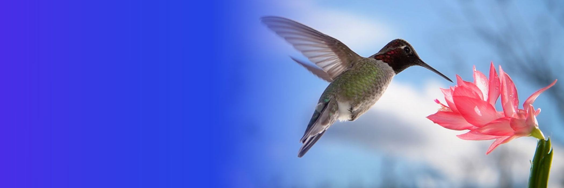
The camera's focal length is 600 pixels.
Query: how far away is the spot at x=481, y=106 from the hovering hummingbird @ x=344, y=74
A: 184 millimetres
B: 266 millimetres
C: 88 millimetres
D: 127 millimetres
Result: D
Query: Distance of the spot at x=320, y=43 relative to the spot at x=299, y=34?
Result: 19 millimetres
Query: I'd like to know which is nearer the camera: the hovering hummingbird @ x=344, y=74 or the spot at x=481, y=106.
A: the spot at x=481, y=106
B: the hovering hummingbird @ x=344, y=74
Result: A
Query: distance from camera to the spot at x=320, y=43?
A: 789 millimetres
B: 367 millimetres
Result: B
Query: camera to the spot at x=299, y=34 distance pls
A: 1533 millimetres
B: 354 millimetres
C: 170 millimetres
D: 736 millimetres
Result: B
Query: How much distance separates the camera from the spot at x=284, y=26?
A: 618 millimetres
B: 345 millimetres
C: 192 millimetres
Result: B
